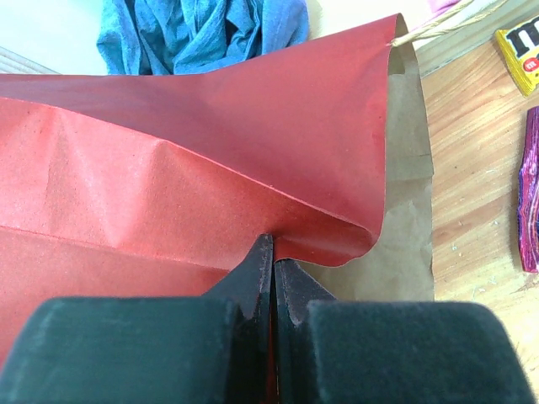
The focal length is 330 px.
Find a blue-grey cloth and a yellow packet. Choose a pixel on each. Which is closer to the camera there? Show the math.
Blue-grey cloth: at (148, 37), depth ≈ 39.4 cm
Yellow packet: at (519, 41), depth ≈ 27.5 cm
Comparison: 27.5 < 39.4
Closer: yellow packet
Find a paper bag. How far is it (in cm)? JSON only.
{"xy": [143, 183], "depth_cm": 13.9}
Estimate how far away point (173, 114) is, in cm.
15.3
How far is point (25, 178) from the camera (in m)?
0.14
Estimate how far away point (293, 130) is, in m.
0.16
